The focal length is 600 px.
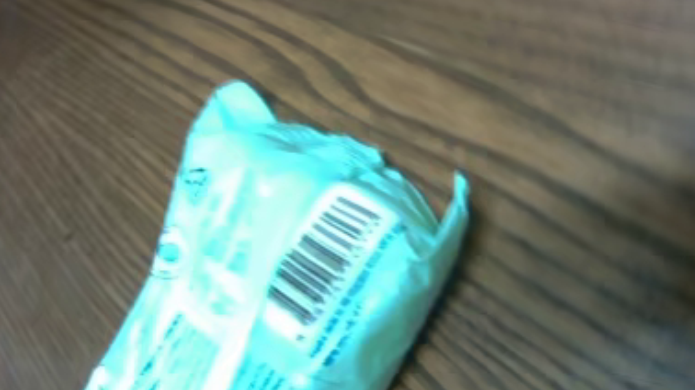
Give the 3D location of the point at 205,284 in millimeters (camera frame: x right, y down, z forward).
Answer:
(-30, 19, 126)

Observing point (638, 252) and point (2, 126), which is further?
point (2, 126)

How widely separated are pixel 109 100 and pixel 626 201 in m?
0.17

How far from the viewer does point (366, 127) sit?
0.455ft

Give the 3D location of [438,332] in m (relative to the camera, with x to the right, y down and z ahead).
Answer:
(0.018, 0.028, 0.119)

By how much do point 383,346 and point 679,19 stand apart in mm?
77

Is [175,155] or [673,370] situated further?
[175,155]

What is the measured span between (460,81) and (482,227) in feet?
0.10

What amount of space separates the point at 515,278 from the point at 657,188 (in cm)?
2.9

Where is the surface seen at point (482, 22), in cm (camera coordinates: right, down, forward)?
(2.8, -3.6, 12.6)

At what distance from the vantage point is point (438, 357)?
0.12 metres

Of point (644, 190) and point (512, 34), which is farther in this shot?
point (512, 34)

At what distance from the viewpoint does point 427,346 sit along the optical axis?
0.12 metres

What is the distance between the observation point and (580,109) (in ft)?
0.36

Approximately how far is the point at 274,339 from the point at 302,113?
63 millimetres

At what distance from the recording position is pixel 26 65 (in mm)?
250

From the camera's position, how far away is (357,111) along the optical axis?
14.2 centimetres

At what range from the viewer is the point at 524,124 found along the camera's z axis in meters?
0.12

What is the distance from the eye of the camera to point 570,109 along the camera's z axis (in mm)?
111

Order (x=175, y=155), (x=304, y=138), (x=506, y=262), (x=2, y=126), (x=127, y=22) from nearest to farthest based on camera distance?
1. (x=506, y=262)
2. (x=304, y=138)
3. (x=175, y=155)
4. (x=127, y=22)
5. (x=2, y=126)

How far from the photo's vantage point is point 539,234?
11.0cm

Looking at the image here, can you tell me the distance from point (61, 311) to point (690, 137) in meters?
0.19

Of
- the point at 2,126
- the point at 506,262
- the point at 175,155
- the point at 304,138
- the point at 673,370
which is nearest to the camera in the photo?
the point at 673,370
